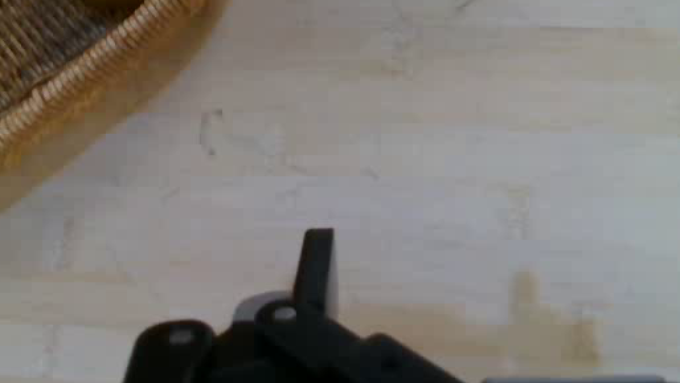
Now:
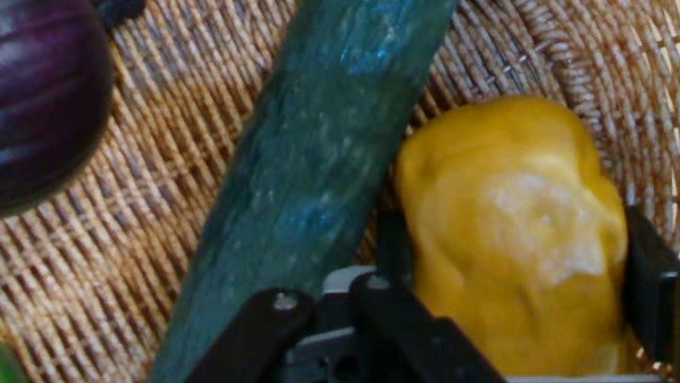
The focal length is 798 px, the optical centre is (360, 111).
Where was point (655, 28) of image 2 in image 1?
out of view
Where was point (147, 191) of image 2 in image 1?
out of view
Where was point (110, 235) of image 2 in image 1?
out of view
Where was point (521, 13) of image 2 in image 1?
out of view
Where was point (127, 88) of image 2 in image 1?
out of view
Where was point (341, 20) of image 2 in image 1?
out of view
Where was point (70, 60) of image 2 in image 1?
out of view
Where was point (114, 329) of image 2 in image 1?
out of view
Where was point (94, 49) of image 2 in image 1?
out of view
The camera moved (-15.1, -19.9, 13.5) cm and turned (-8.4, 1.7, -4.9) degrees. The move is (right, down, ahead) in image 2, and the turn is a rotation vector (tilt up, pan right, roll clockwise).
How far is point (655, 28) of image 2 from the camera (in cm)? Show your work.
Match in image 1: out of view, so can't triangulate
Estimated depth ≈ 21.5 cm
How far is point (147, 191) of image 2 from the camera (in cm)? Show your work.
Match in image 1: out of view, so can't triangulate
Estimated depth ≈ 24.0 cm
